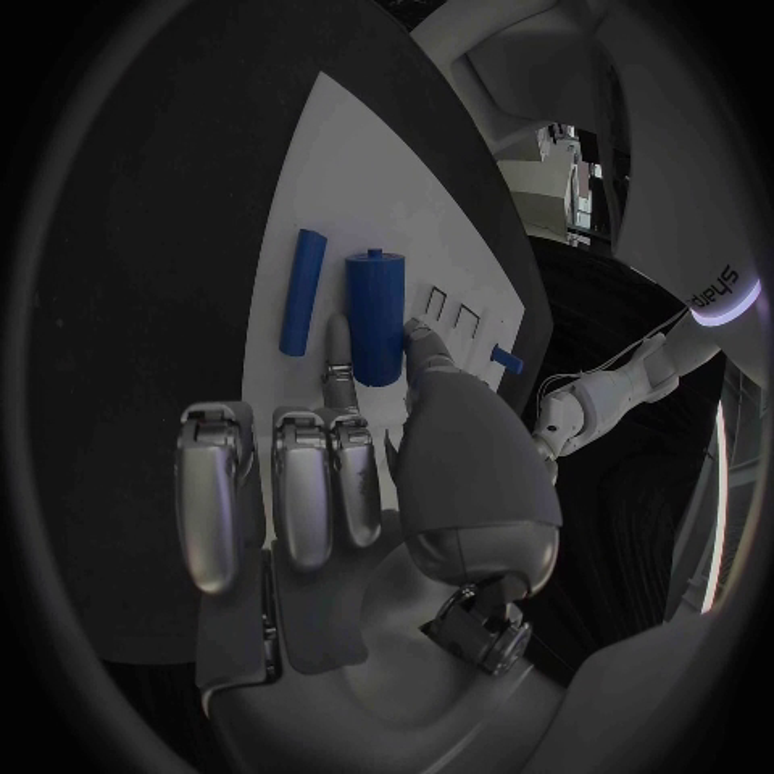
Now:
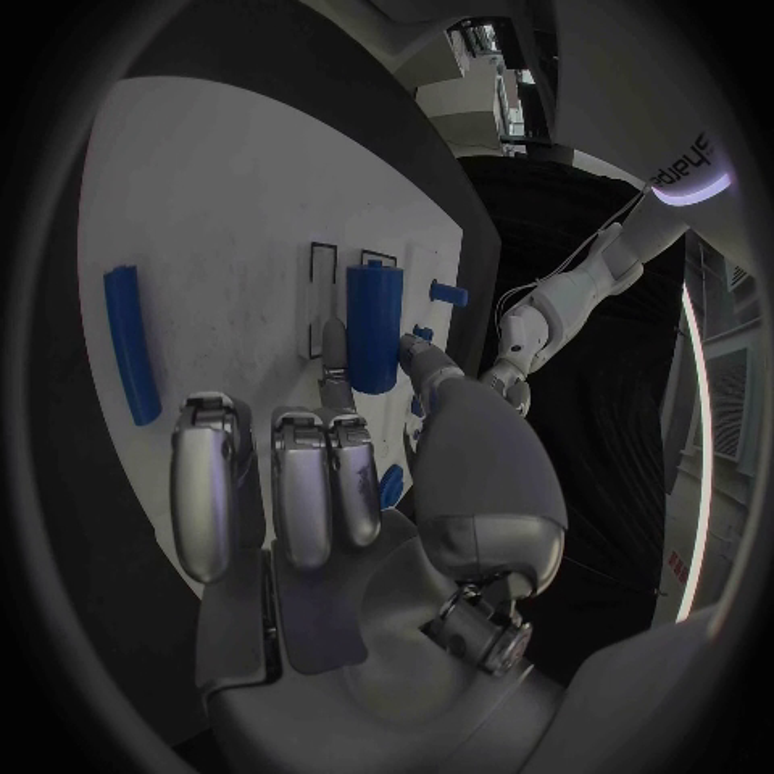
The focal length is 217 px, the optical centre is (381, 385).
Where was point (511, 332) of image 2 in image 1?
[550, 413]
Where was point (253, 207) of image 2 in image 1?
[400, 239]
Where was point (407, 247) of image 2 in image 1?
[483, 311]
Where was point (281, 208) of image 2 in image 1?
[415, 248]
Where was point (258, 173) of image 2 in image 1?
[408, 216]
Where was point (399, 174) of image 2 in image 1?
[489, 250]
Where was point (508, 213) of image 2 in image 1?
[565, 301]
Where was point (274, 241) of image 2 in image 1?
[406, 269]
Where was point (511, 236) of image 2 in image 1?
[564, 323]
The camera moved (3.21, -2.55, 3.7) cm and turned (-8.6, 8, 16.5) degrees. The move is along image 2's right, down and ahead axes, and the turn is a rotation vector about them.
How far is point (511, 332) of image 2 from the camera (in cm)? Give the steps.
Same point in image 1: (550, 413)
Lens distortion: too large to triangulate
Depth by eye ≈ 33.4 cm
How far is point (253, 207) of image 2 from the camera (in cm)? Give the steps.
Same point in image 1: (400, 239)
Lens distortion: too large to triangulate
Depth by eye ≈ 8.3 cm
